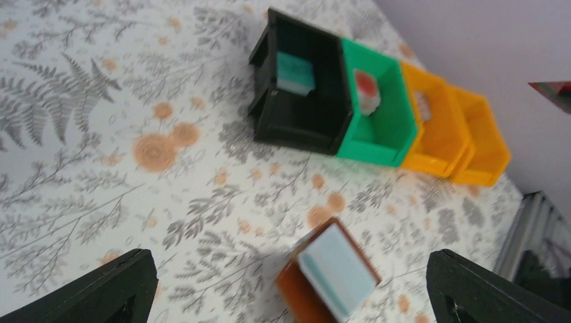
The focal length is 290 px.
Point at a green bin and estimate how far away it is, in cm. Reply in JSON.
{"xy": [381, 132], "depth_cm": 48.4}
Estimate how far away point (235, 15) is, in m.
0.467
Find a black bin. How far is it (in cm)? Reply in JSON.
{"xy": [302, 121], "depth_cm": 44.0}
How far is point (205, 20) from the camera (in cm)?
43.4
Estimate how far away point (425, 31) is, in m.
0.720
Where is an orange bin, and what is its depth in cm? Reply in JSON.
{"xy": [441, 142], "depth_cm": 51.6}
